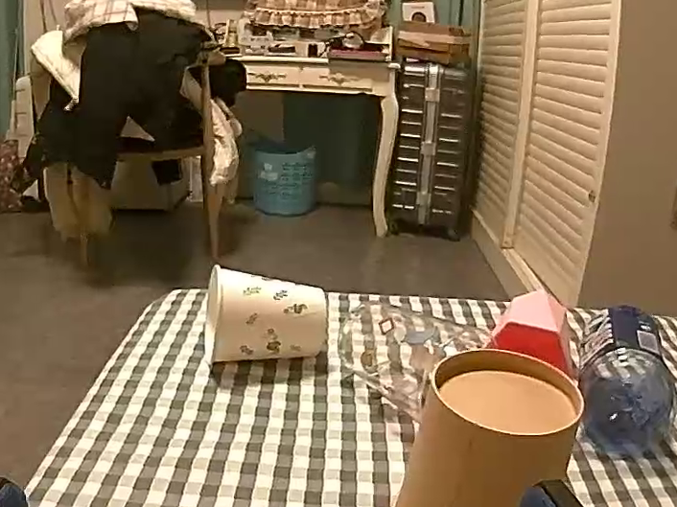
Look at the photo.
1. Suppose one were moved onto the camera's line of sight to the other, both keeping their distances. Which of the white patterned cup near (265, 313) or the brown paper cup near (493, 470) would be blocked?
the white patterned cup
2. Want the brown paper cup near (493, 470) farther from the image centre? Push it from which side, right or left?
left
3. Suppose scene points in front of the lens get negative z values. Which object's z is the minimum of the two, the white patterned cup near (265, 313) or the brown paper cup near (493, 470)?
the white patterned cup
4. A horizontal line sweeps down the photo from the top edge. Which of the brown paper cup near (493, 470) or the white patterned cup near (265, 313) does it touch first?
the white patterned cup
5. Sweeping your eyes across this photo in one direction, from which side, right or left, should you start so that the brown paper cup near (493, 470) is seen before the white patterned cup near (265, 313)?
right
